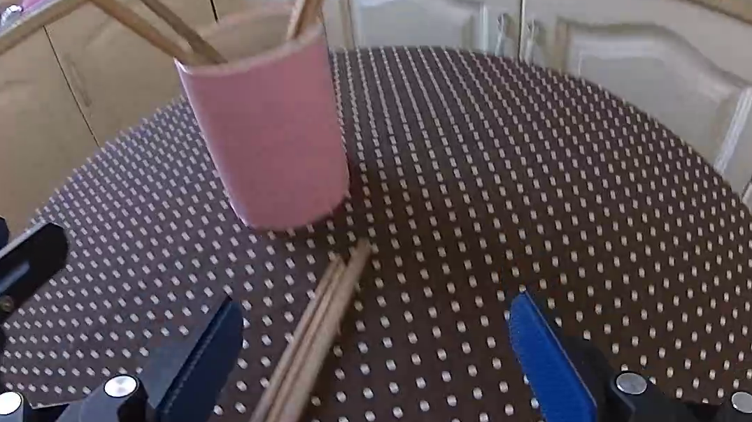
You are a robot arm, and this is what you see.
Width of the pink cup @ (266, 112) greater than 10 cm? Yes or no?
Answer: no
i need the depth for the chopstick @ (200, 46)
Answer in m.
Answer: The depth is 0.221 m.
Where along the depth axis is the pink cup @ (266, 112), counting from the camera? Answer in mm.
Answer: Somewhere near 203 mm.
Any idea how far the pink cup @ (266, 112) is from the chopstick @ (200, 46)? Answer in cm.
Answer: That's roughly 6.6 cm.
